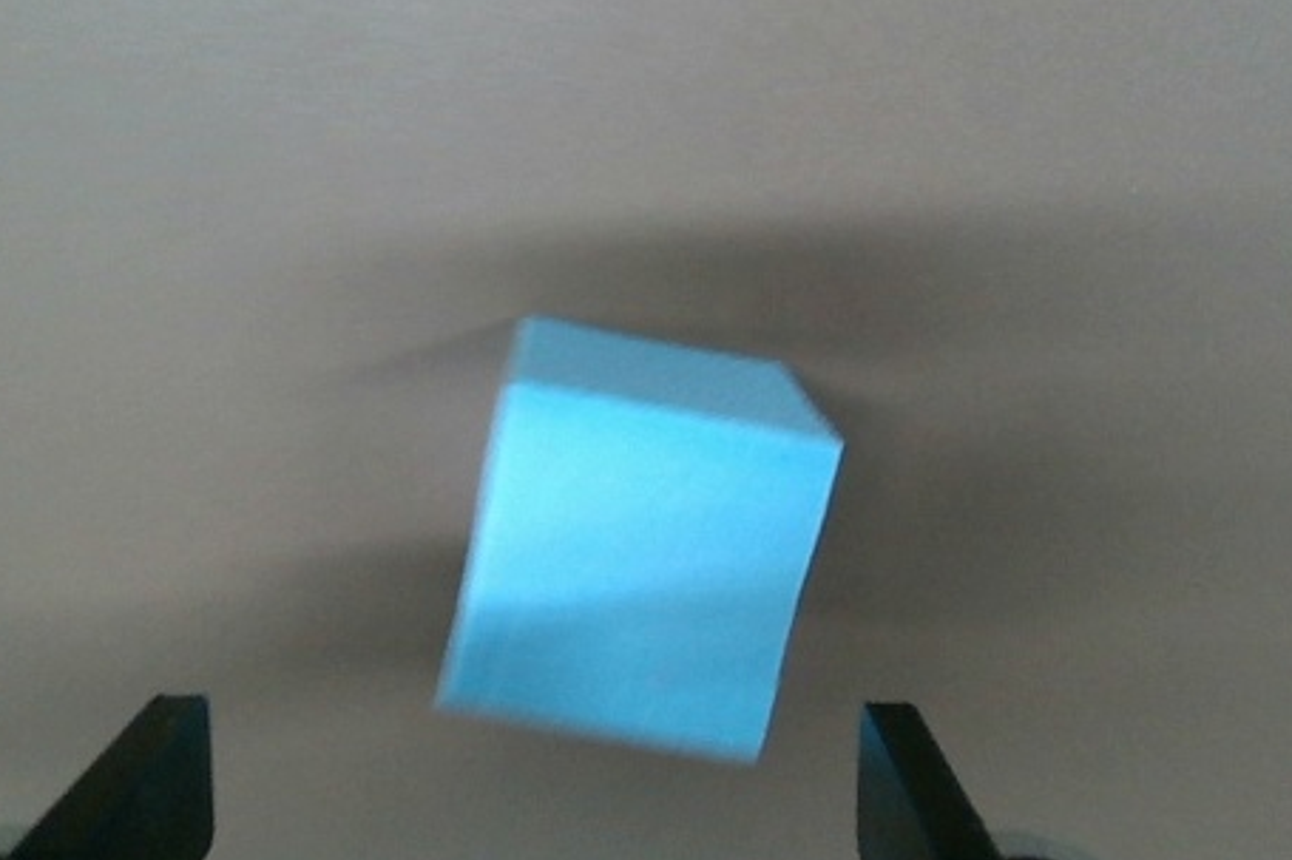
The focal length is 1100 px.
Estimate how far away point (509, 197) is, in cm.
22.7
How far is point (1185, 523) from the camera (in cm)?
24.7
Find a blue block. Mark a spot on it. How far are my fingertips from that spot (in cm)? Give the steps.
Where the fingertips would meet: at (538, 723), depth: about 16.4 cm
Blue block: at (660, 472), depth: about 17.6 cm
Forward = object depth - fingertip depth = 17.6 - 16.4 = 1.2 cm
Right of the fingertips: about 1.9 cm
Down from the fingertips: about -3.6 cm
Total distance = sqrt(forward^2 + right^2 + down^2) = sqrt(1.2^2 + 1.9^2 + (-3.6)^2) = 4.2 cm
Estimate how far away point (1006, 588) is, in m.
0.249
